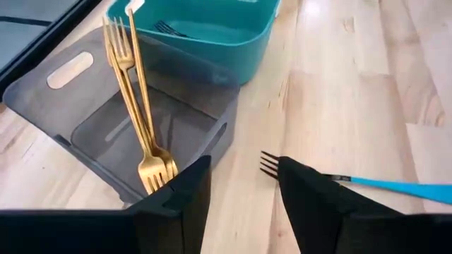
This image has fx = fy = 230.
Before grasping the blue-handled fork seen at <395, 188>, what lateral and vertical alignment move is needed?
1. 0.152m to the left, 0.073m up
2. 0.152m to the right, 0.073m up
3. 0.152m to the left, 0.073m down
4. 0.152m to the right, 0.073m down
4
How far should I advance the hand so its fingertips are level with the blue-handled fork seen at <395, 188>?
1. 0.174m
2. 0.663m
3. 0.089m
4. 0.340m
3
